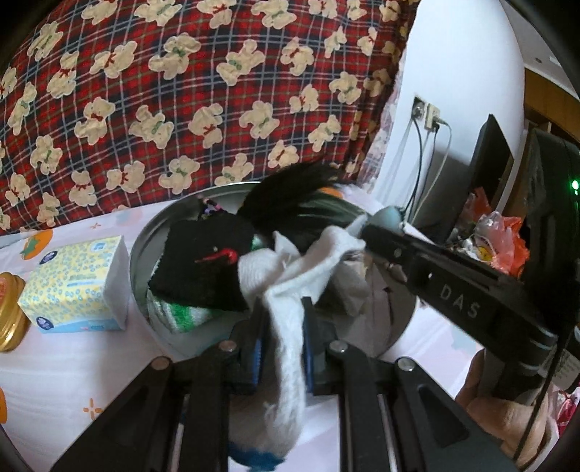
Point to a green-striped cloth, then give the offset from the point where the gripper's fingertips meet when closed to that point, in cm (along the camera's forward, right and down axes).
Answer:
(185, 312), offset (3.1, -7.9, 1.7)

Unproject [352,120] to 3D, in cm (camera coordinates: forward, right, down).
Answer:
(41.2, 15.1, -28.1)

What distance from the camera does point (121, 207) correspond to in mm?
322

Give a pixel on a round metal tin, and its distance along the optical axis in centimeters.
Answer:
(145, 232), 18.2 centimeters

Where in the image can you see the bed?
(54, 381)

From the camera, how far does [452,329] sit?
8.26 inches

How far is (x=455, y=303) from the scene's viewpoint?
6.3cm

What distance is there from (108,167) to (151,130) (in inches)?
3.72

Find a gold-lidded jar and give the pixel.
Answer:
[8, 312]

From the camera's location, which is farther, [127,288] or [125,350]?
[127,288]

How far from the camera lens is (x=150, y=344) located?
0.523ft

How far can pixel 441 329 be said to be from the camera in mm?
210

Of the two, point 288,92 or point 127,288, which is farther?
point 288,92

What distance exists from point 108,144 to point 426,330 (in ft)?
1.655

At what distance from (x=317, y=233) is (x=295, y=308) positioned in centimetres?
11.3

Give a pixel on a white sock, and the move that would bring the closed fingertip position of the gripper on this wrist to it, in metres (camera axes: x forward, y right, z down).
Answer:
(286, 349), offset (-0.045, 0.001, 0.007)

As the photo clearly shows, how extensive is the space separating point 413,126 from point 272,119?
1.530ft

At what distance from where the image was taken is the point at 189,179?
14.21 inches

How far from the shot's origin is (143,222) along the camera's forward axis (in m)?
0.308

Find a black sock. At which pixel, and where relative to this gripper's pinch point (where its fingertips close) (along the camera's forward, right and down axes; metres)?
(202, 264), offset (0.037, -0.064, -0.022)

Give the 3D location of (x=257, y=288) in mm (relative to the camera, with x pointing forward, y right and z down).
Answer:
(145, -17, 26)

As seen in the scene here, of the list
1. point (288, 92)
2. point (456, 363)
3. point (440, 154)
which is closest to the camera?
point (456, 363)

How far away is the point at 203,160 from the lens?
35.0cm
